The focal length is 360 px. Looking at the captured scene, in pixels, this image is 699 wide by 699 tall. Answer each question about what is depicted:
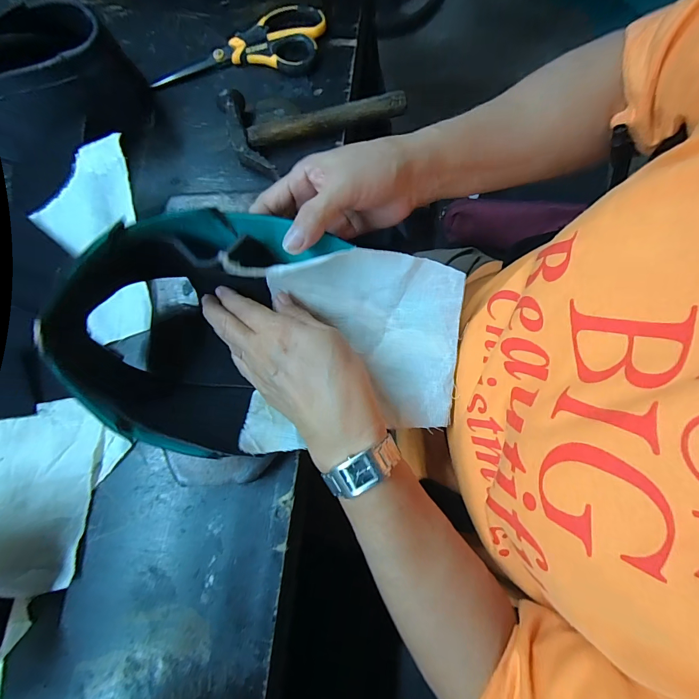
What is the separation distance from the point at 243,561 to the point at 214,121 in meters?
0.435

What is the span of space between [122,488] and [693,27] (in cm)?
51.5

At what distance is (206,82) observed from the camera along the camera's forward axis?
0.401 meters

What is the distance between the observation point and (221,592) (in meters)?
0.302

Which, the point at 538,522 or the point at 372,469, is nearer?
the point at 538,522

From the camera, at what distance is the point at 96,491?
0.318m

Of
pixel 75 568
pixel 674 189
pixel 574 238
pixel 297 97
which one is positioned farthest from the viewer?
pixel 297 97

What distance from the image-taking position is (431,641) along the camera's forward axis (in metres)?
0.227

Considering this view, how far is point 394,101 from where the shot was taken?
37.0 cm

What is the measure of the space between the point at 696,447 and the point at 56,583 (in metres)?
0.431

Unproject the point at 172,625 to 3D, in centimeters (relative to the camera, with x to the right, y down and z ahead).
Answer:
(-14.4, 22.5, 29.7)

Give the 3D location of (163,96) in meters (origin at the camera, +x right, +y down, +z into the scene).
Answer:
(-0.201, -0.274, 0.395)

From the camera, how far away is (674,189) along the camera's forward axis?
0.554 ft

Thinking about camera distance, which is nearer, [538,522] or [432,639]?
[538,522]

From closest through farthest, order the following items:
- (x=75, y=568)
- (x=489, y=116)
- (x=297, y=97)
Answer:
(x=489, y=116) < (x=75, y=568) < (x=297, y=97)

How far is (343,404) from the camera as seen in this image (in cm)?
23.6

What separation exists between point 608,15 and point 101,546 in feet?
6.237

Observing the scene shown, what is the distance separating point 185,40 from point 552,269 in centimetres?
48.3

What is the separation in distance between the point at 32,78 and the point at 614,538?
530 millimetres

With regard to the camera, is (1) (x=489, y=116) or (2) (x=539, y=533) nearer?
(2) (x=539, y=533)

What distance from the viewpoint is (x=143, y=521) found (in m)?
0.313

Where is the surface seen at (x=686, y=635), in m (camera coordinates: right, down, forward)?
(0.125, 0.106, 0.135)

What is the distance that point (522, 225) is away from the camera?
1.802 ft
